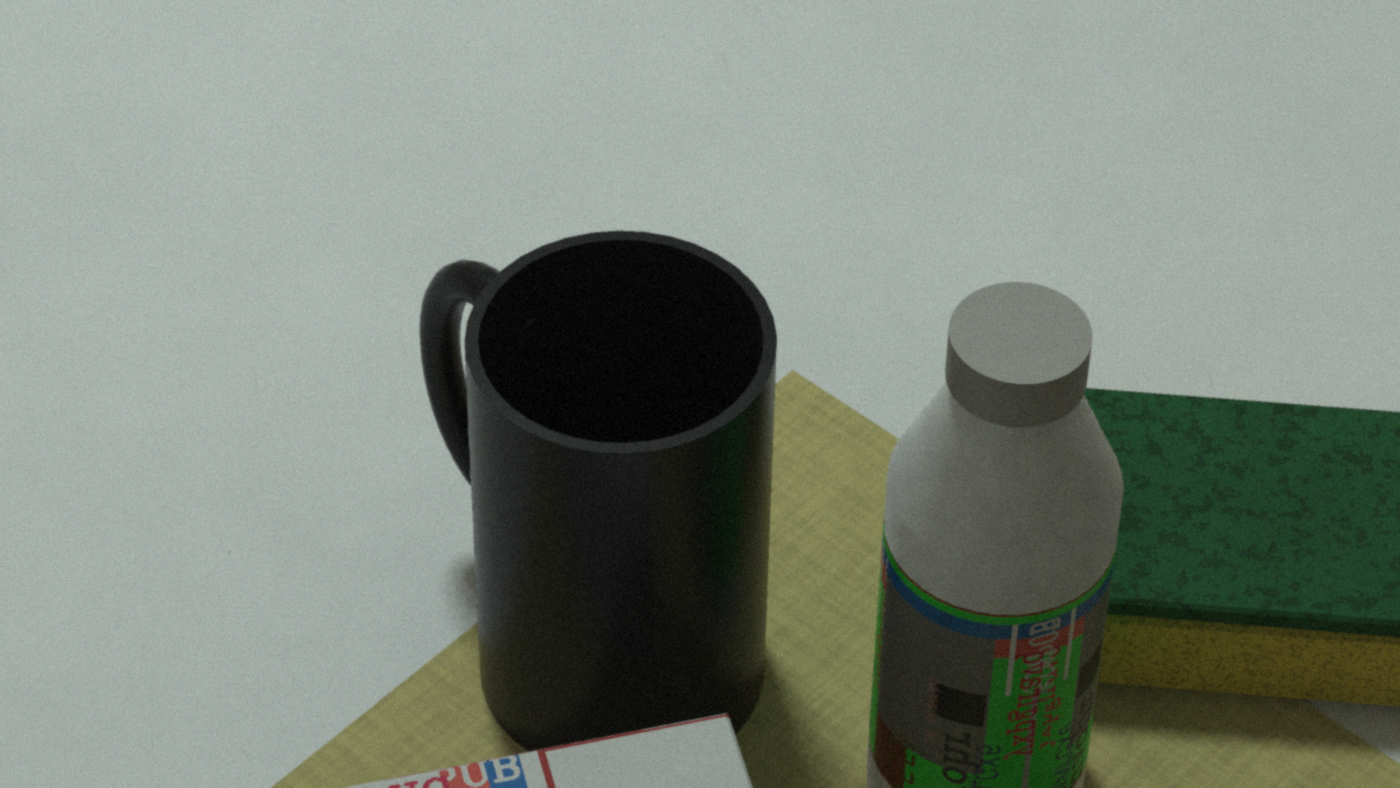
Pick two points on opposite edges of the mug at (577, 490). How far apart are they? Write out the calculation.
Physical size ~ 6.8 cm
Edges: (472, 499), (771, 474)
Apparent size = sqrt((771 - 472)**2 + (499 - 474)**2) = 300 px
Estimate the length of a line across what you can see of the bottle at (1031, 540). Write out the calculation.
Physical size ~ 5.0 cm
Edges: (883, 530), (1115, 546)
Apparent size = sqrt((1115 - 883)**2 + (546 - 530)**2) = 233 px
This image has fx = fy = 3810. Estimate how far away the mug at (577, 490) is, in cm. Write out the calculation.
Depth = focal length * physical size / apparent size = 3810 * 6.8 / 300 = 86.4 cm
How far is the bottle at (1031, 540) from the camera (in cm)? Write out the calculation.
Depth = focal length * physical size / apparent size = 3810 * 5.0 / 233 = 81.8 cm
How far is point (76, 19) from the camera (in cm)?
108.8
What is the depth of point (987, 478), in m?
0.802
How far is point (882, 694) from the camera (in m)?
0.866
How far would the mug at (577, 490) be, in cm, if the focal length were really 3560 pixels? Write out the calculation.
Depth = focal length * physical size / apparent size = 3560 * 6.8 / 300 = 80.7 cm
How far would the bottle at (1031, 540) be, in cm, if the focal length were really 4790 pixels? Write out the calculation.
Depth = focal length * physical size / apparent size = 4790 * 5.0 / 233 = 102.8 cm
